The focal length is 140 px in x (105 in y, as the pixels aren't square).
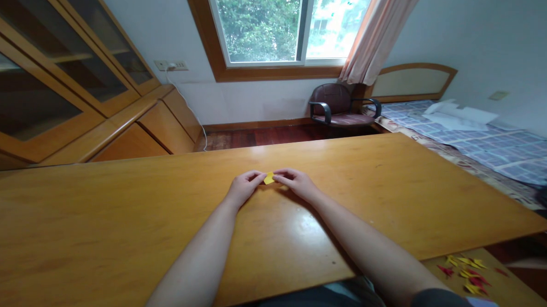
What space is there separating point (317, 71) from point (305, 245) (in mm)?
1800

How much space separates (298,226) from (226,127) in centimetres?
178.6

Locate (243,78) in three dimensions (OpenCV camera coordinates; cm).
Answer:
(-29.7, -99.9, 141.6)

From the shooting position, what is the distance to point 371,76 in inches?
54.23

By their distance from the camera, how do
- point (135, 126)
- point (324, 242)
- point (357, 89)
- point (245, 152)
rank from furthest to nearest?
point (357, 89)
point (135, 126)
point (245, 152)
point (324, 242)

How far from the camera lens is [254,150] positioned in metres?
0.580

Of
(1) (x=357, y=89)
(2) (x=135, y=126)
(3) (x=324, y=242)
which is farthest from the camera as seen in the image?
(1) (x=357, y=89)

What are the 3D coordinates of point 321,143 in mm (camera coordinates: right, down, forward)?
(204, -59, 613)

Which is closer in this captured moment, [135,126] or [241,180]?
[241,180]

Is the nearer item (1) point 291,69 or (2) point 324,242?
(2) point 324,242

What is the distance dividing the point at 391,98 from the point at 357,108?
0.397 meters

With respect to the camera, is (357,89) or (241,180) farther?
(357,89)

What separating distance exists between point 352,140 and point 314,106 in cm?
101.9

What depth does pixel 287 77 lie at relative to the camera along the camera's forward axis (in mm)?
1463

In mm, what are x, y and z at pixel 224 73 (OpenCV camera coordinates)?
(-458, -1004, 1338)

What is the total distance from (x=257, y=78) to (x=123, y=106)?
3.682 feet

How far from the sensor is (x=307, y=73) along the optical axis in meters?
1.434

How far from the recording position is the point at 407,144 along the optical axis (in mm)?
584

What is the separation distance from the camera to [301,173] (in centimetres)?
38.1

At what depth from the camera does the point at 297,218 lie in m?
0.364

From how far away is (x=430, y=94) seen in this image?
163.6 cm

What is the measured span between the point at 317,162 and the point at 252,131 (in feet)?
4.931

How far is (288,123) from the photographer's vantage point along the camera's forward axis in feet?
6.393
